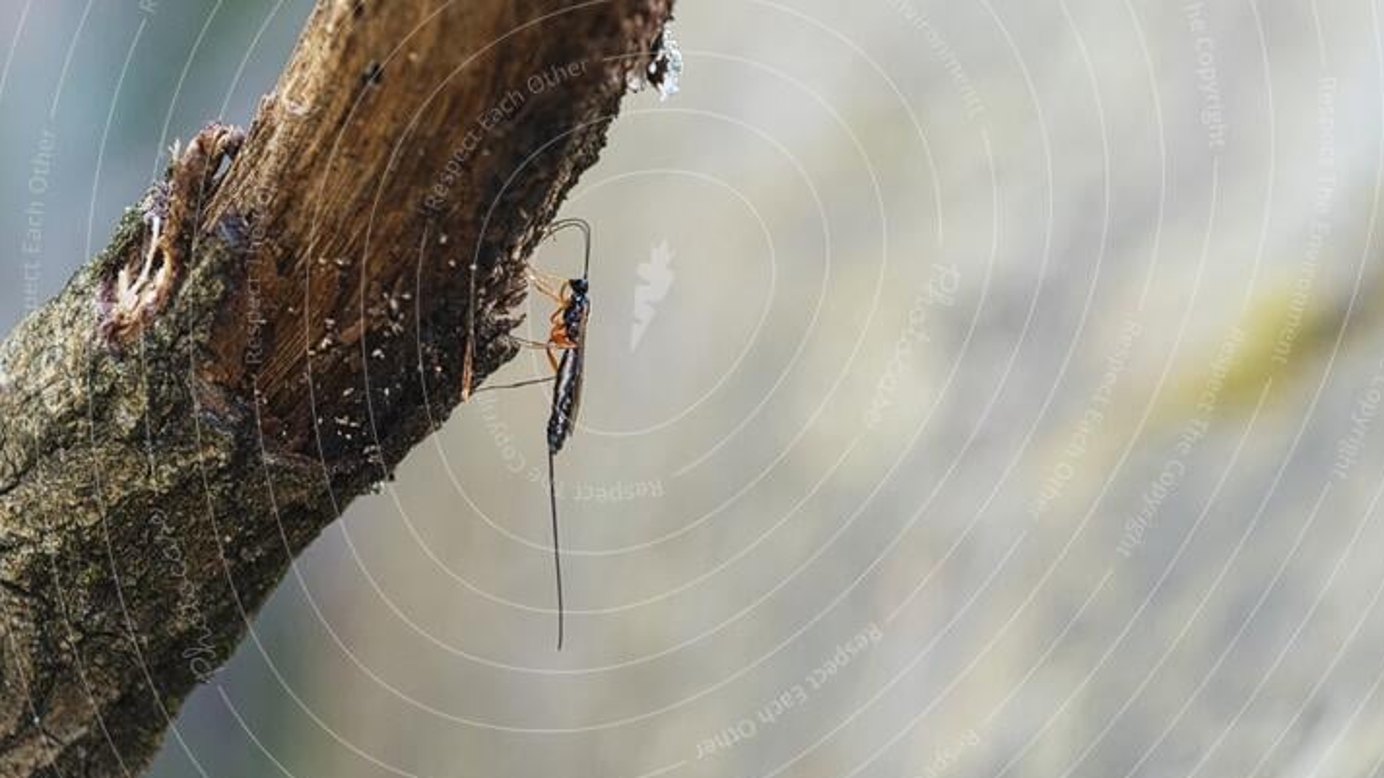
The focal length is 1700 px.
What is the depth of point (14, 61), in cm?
11.1
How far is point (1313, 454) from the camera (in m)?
0.110
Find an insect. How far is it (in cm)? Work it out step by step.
Location: (560, 379)
Edge pixels: (560, 220), (560, 647)
Size in pixels = 647 - 220 = 427 px
Real size ≈ 2.6 cm
Depth = focal length · real size / size in pixels = 1700 · 2.6 / 427 = 10.4 cm
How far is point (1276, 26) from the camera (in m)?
0.115
